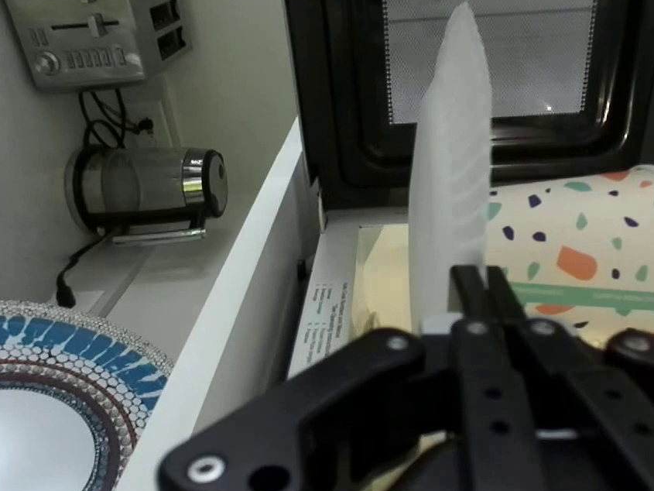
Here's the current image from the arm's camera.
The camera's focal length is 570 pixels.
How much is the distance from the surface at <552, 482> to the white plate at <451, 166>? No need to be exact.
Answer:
Approximately 0.11 m
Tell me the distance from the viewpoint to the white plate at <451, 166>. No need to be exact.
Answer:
Approximately 0.18 m
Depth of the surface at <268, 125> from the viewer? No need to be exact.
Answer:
Approximately 1.23 m
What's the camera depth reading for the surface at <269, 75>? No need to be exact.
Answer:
Approximately 1.18 m
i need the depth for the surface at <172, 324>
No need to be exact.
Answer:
Approximately 0.92 m
